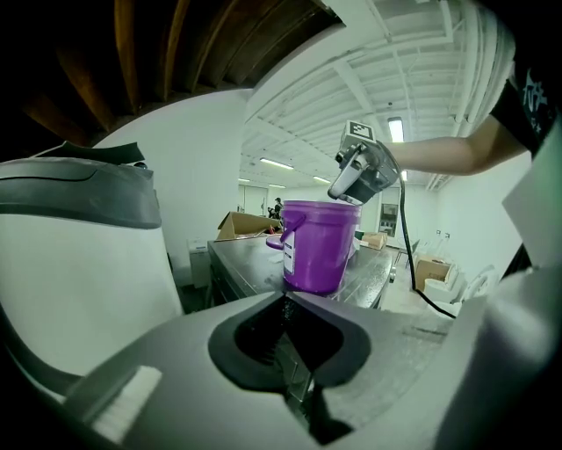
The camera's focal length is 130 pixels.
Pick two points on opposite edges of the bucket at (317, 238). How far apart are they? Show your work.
Actual size: about 12.6 cm
Edges: (282, 235), (347, 253)
Apparent size = sqrt((347 - 282)^2 + (253 - 235)^2) = 67 px
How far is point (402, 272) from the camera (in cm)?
248.1
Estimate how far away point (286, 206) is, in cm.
24.0
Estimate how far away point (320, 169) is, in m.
4.357
